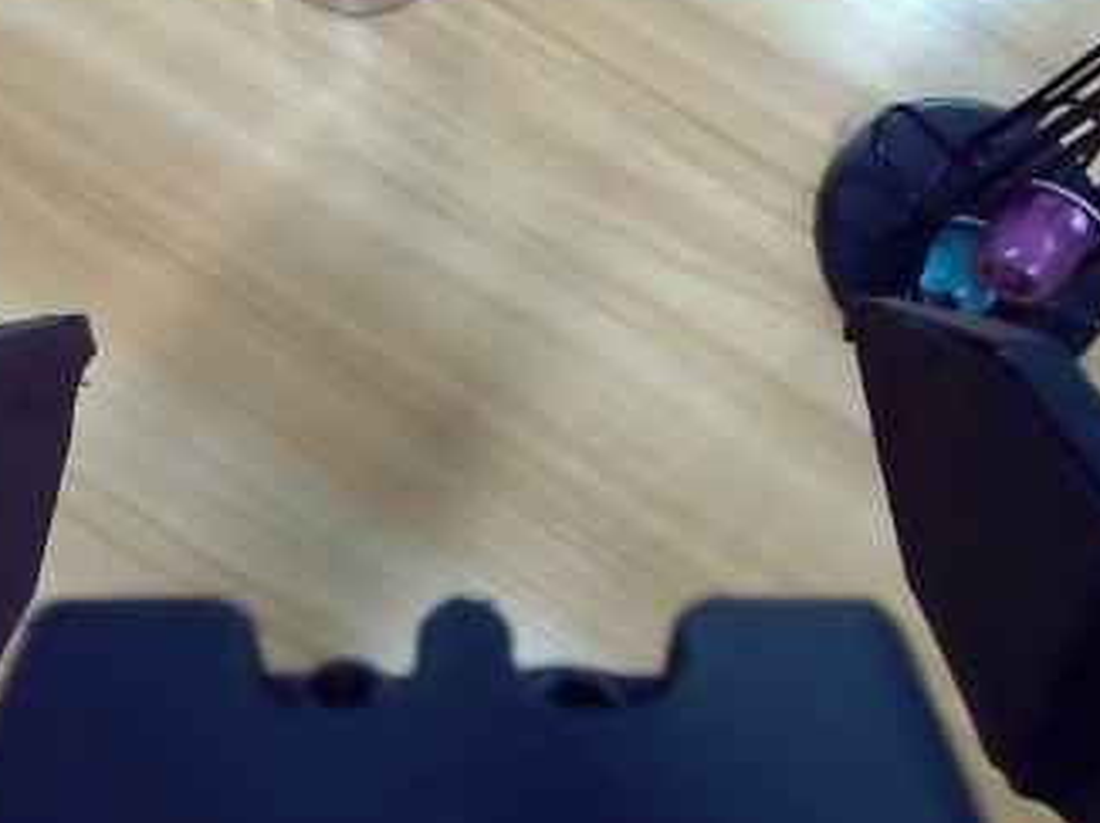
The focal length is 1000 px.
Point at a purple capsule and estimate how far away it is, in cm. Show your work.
Location: (1050, 228)
Edge pixels: (1001, 206), (1071, 276)
Size in pixels = sqrt((1071 - 1001)**2 + (276 - 206)**2) = 99 px
Physical size ~ 2.8 cm
Depth = focal length * physical size / size in pixels = 1000 * 2.8 / 99 = 28.3 cm
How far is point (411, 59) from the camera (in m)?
0.36
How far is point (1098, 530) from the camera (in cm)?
7.3
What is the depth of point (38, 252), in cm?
32.8
